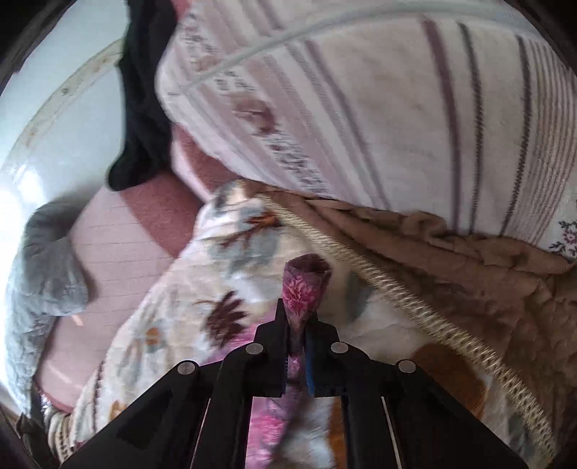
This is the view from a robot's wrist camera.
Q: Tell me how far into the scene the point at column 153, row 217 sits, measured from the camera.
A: Roughly 34.3 centimetres
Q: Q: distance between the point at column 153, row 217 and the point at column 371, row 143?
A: Roughly 37.2 centimetres
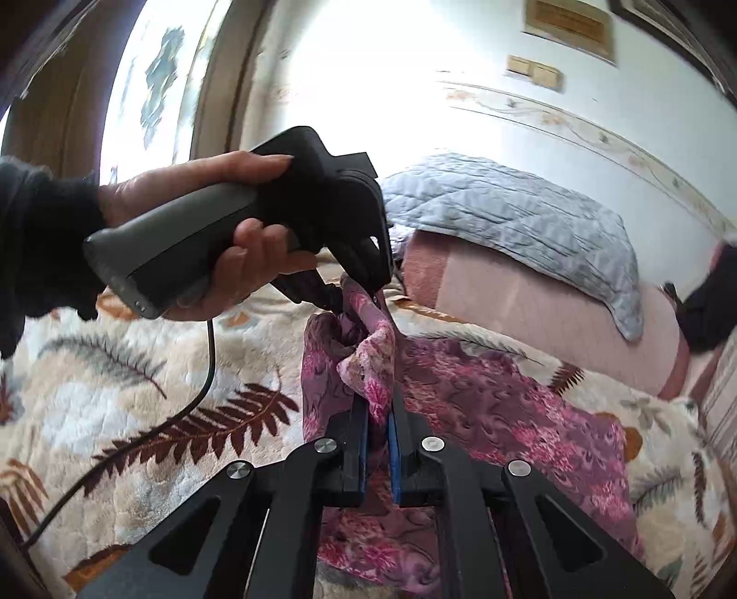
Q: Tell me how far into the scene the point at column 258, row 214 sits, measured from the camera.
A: Roughly 12.5 centimetres
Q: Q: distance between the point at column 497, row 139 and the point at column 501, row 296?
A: Roughly 51.3 centimetres
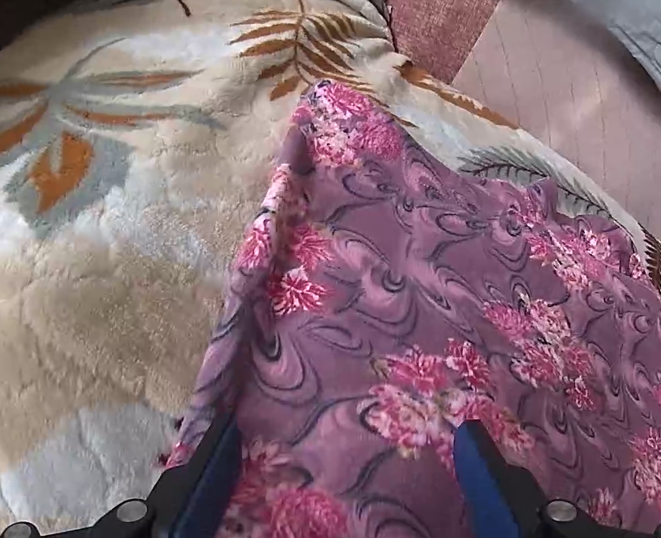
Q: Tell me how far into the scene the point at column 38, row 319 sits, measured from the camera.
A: Roughly 10.2 centimetres
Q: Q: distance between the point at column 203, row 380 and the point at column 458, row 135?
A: Roughly 26.7 centimetres
